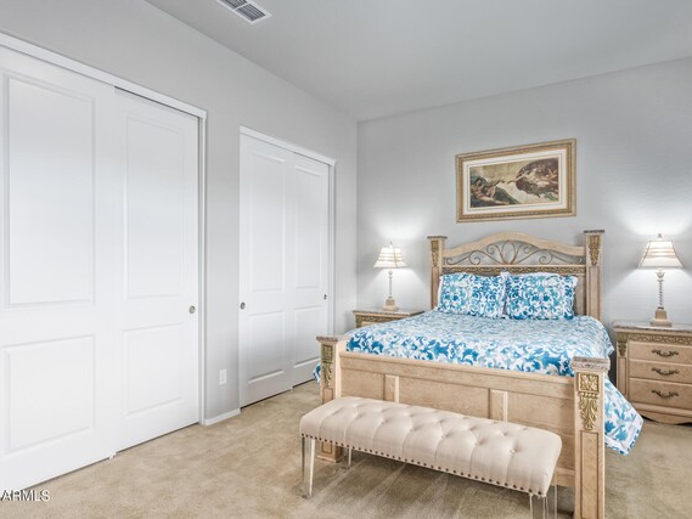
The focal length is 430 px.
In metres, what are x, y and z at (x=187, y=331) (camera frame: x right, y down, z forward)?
(-1.17, 0.53, 3.21)

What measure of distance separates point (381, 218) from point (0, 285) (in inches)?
140

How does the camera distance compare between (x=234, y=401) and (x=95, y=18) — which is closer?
(x=95, y=18)

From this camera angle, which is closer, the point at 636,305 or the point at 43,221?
the point at 43,221

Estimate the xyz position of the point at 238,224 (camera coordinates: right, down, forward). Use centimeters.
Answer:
(-88, -29, 357)

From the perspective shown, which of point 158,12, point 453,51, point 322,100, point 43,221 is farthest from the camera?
point 322,100

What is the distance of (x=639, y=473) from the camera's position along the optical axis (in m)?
2.42

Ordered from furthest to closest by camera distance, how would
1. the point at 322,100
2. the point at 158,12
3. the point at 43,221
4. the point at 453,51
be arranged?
the point at 322,100, the point at 453,51, the point at 158,12, the point at 43,221

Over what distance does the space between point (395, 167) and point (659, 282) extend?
275 cm

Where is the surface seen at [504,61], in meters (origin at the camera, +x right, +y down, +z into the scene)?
(1.33, -1.66, 3.58)

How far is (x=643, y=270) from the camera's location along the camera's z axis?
363 cm

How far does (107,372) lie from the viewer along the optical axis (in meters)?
2.68

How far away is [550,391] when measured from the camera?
207cm

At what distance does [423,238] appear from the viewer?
471cm

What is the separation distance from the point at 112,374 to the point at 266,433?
3.58 feet

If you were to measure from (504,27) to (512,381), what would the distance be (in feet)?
8.08

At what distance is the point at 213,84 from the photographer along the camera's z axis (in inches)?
132

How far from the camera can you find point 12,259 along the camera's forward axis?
2262 mm

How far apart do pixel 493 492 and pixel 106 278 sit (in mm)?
2521

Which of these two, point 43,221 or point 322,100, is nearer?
point 43,221

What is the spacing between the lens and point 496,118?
4315 millimetres

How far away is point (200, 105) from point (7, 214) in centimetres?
150

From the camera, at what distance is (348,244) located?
4.98 m
